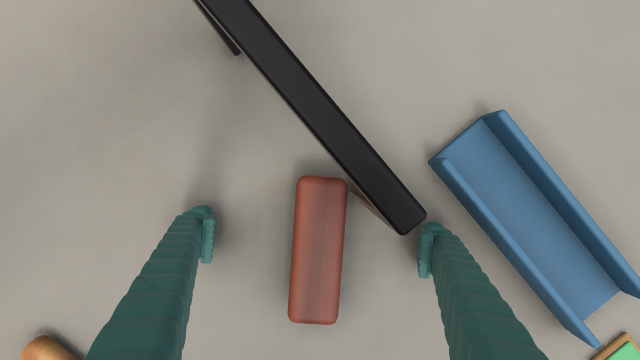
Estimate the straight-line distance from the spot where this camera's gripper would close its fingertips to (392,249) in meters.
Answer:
0.075

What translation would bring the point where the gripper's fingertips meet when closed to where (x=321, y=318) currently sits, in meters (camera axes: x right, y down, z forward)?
(0.004, 0.064, -0.034)

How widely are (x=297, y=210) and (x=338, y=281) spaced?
7.1 centimetres

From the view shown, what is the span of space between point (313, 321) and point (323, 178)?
0.405 feet

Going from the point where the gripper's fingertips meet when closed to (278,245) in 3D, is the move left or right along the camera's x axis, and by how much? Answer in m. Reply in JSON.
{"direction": "left", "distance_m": 0.037}

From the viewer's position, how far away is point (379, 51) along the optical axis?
291 mm

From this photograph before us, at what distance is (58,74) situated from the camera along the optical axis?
28.6 cm

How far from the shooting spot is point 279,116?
0.958ft

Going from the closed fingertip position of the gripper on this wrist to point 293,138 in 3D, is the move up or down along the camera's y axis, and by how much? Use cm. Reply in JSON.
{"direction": "up", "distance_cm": 9.5}

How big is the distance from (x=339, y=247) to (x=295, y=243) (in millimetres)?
38

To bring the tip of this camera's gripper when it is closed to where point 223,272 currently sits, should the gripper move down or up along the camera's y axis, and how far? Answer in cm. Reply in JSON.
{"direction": "down", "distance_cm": 3.5}

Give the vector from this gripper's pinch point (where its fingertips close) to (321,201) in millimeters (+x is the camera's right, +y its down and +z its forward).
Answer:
(4, -37, -39)

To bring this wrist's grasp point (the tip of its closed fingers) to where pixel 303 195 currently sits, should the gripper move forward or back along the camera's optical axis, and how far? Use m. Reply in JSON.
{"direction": "back", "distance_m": 0.040}

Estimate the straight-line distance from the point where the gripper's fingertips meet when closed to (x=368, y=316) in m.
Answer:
0.095

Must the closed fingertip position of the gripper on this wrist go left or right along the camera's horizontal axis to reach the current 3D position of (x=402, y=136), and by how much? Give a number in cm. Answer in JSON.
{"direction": "right", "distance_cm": 8.2}

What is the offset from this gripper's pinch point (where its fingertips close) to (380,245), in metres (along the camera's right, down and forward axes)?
(0.062, 0.009, 0.002)

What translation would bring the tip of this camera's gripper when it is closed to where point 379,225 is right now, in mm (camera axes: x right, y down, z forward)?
(61, -11, 1)

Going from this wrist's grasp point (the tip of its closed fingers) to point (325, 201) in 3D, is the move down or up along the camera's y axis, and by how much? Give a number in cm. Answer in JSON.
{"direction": "up", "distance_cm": 3.7}

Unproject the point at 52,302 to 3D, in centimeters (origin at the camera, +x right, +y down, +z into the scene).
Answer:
(-25.9, 11.8, 29.7)

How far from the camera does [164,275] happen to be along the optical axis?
135 mm
